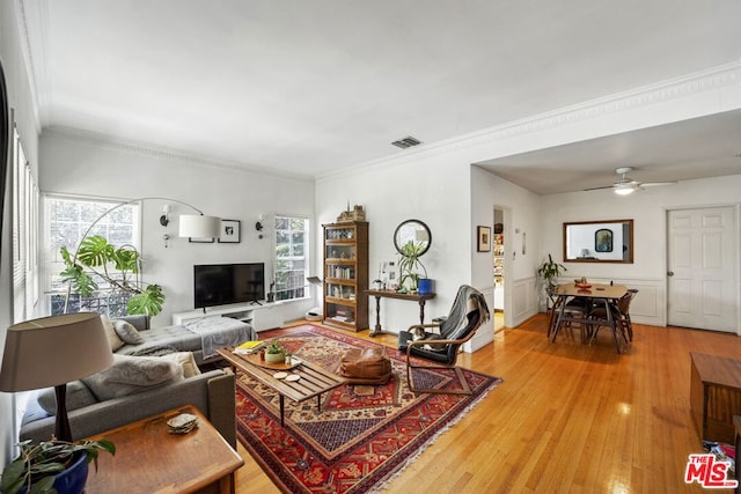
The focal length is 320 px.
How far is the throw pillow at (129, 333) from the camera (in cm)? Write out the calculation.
Edges: (115, 320), (138, 344)
Actual span ≈ 33.8 cm
Apparent span = √((138 - 115)² + (344 - 320)²) = 33 px
Depth = focal length × actual span / apparent span = 320 × 33.8 / 33 = 327.8 cm
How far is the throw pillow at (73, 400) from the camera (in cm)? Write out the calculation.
Edges: (39, 405), (91, 391)
Actual span ≈ 28.6 cm
Apparent span = √((91 - 39)² + (405 - 391)²) = 54 px
Depth = focal length × actual span / apparent span = 320 × 28.6 / 54 = 169.5 cm
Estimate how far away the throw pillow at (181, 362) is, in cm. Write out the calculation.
Edges: (162, 356), (200, 373)
Actual span ≈ 30.0 cm
Apparent span = √((200 - 162)² + (373 - 356)²) = 42 px
Depth = focal length × actual span / apparent span = 320 × 30.0 / 42 = 228.6 cm
